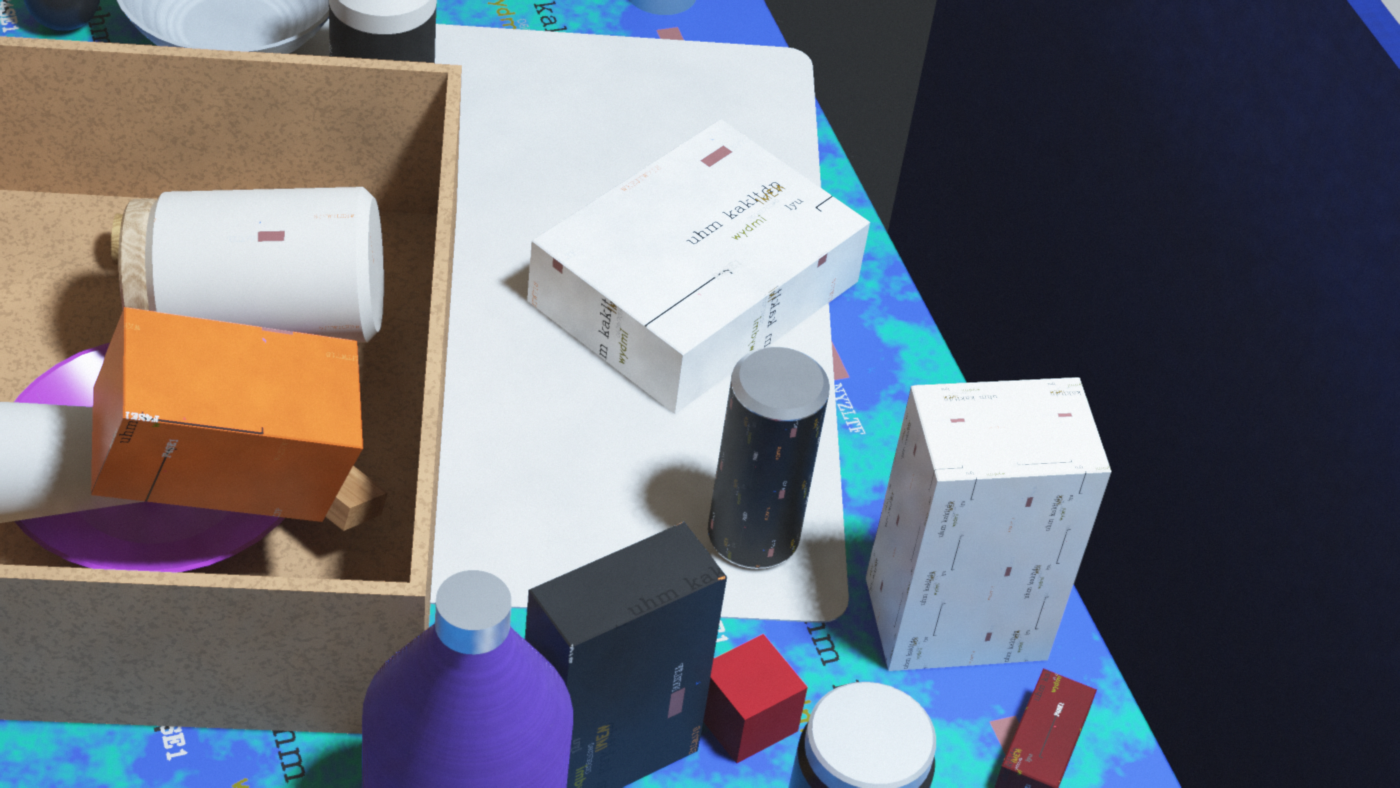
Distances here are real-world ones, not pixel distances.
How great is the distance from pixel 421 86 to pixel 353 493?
27.7cm

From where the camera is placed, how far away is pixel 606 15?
1.728 meters

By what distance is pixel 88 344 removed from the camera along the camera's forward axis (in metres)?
1.470

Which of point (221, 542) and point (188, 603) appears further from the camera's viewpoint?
point (221, 542)

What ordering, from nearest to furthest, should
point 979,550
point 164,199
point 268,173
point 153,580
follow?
1. point 153,580
2. point 979,550
3. point 164,199
4. point 268,173

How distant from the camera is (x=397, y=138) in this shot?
152.5 centimetres

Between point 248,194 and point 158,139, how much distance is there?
0.469ft

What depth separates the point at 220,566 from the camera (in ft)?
4.494

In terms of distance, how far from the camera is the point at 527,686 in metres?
1.015

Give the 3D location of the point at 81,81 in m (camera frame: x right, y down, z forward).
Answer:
(-0.368, -0.186, 1.486)

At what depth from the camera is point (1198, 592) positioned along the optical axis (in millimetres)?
1732

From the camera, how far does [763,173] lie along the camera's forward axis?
1553 millimetres

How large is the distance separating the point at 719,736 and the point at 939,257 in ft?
2.705

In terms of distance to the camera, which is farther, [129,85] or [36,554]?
[129,85]

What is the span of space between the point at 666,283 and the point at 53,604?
427 mm

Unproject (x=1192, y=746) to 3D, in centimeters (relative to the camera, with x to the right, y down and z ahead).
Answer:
(35.1, 25.1, 178.2)

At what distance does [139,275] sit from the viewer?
1.385m

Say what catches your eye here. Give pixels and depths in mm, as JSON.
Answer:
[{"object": "box", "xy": [225, 416], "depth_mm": 1239}]
